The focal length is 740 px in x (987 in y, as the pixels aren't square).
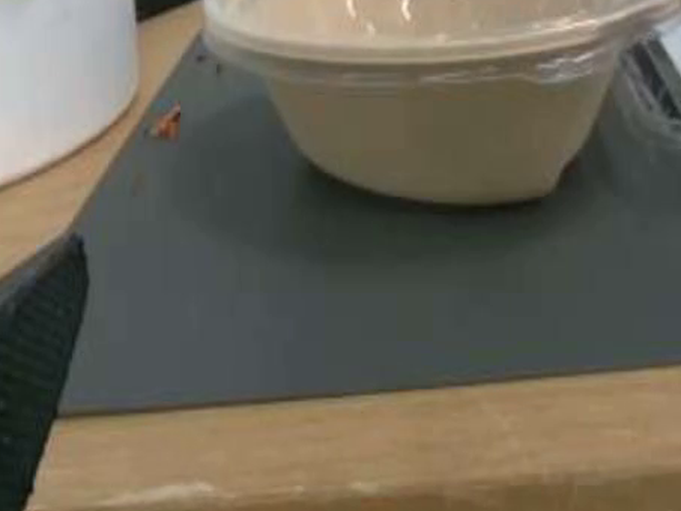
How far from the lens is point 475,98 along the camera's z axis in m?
0.243

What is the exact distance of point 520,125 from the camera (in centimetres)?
25.1

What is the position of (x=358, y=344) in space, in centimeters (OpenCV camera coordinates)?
(0.5, 2.1, 23.9)

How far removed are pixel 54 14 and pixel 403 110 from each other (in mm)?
213

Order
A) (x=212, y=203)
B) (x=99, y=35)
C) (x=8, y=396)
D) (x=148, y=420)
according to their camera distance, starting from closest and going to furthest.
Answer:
(x=8, y=396) < (x=148, y=420) < (x=212, y=203) < (x=99, y=35)

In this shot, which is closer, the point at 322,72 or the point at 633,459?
the point at 633,459

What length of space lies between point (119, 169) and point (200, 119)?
0.055 m

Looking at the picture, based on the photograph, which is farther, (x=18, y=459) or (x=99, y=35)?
(x=99, y=35)

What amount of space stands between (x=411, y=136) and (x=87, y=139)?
0.757ft

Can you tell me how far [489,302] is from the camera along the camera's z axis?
243 mm

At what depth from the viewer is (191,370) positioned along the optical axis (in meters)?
0.244

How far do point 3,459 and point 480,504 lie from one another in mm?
130

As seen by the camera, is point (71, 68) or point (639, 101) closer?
point (639, 101)

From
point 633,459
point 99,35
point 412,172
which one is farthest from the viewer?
point 99,35

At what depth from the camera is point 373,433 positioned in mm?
210

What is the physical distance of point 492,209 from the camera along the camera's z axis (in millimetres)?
286

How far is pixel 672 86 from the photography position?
1.019 feet

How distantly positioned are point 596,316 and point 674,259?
3.7cm

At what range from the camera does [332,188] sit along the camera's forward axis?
322 millimetres

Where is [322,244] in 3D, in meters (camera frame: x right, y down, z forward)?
(-0.008, -0.004, 0.289)

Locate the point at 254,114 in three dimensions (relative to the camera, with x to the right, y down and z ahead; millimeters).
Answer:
(-48, -59, 404)

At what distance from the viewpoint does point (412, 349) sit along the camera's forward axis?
23.3cm

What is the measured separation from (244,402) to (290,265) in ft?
0.204
